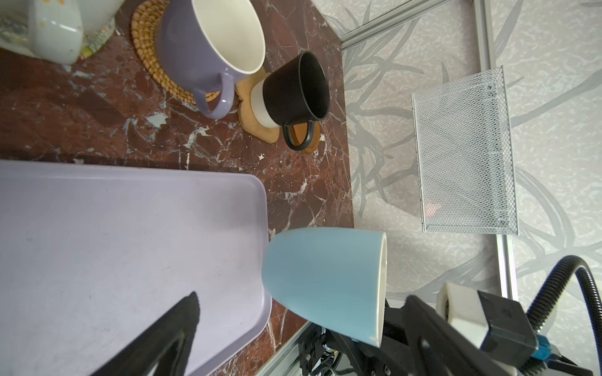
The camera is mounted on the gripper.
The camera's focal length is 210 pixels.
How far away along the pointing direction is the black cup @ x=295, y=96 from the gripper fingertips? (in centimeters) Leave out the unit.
24.1
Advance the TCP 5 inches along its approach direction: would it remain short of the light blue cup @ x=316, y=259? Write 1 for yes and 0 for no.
0
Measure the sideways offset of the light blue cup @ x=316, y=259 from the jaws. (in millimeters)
15 right
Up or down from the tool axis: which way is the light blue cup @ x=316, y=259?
down
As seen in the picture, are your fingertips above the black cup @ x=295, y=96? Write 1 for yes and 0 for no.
0
